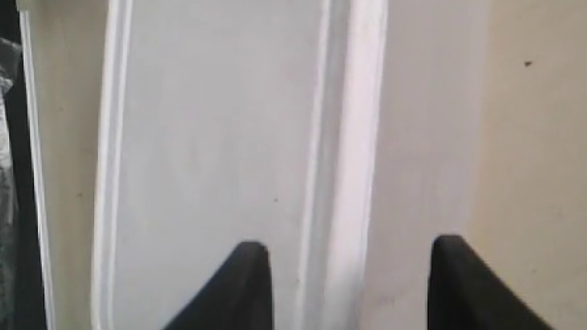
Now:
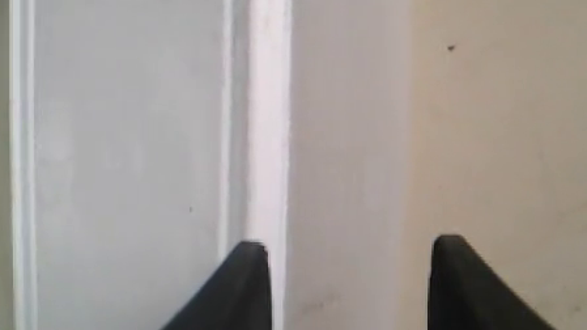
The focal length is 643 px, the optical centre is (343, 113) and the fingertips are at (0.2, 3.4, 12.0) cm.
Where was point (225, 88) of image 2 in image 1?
[317, 89]
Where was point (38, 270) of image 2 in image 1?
[116, 250]
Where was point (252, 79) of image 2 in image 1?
[347, 81]
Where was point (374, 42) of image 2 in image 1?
[451, 55]
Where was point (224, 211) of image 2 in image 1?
[309, 203]
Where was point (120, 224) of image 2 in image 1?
[203, 211]
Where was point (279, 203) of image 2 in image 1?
[363, 199]
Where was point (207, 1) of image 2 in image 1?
[305, 8]
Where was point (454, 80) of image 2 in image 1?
[528, 94]
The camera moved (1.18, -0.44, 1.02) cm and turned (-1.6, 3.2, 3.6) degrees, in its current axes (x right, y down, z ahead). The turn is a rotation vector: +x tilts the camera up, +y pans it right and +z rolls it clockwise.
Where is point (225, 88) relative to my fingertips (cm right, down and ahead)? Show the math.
Match in image 1: (317, 89)
Lens distortion: small
With the camera's turn undone = (317, 89) rotated by (1.6, -3.2, -3.6) degrees = (279, 74)
Disparity in x = 279 - 225 = 54 px
Pixels from centre = 279 - 343 = -64 px
Depth = (focal length · move right - pixels from centre · move ahead) / disparity = (643 · 1.18 - (-64) · 1.02) / 54 = (758.74 - (-65.28)) / 54 = 824.02 / 54 = 15.3 cm
Right of the camera = (x - centre x) · depth / focal length = (225 - 343) · 15.3 / 643 = -2.8 cm
Down from the camera = (y - centre y) · depth / focal length = (88 - 113) · 15.3 / 643 = -0.6 cm
From the fingertips = (right, down, depth) - fingertips = (-2.8, -0.6, 15.3) - (0.2, 3.4, 12.0) = (-3.0, -4.0, 3.3) cm
Between the fingers? no
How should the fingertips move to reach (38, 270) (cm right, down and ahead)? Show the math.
Match in image 1: (116, 250)
Lens distortion: small
With the camera's turn undone = (116, 250) rotated by (1.6, -3.2, -3.6) degrees = (85, 249)
Disparity in x = 85 - 38 = 47 px
Pixels from centre = 85 - 343 = -258 px
Depth = (focal length · move right - pixels from centre · move ahead) / disparity = (643 · 1.18 - (-258) · 1.02) / 47 = (758.74 - (-263.16)) / 47 = 1021.9 / 47 = 21.7 cm
Right of the camera = (x - centre x) · depth / focal length = (38 - 343) · 21.7 / 643 = -10.3 cm
Down from the camera = (y - centre y) · depth / focal length = (270 - 113) · 21.7 / 643 = 5.3 cm
From the fingertips = (right, down, depth) - fingertips = (-10.3, 5.3, 21.7) - (0.2, 3.4, 12.0) = (-10.5, 1.9, 9.7) cm
Between the fingers? no
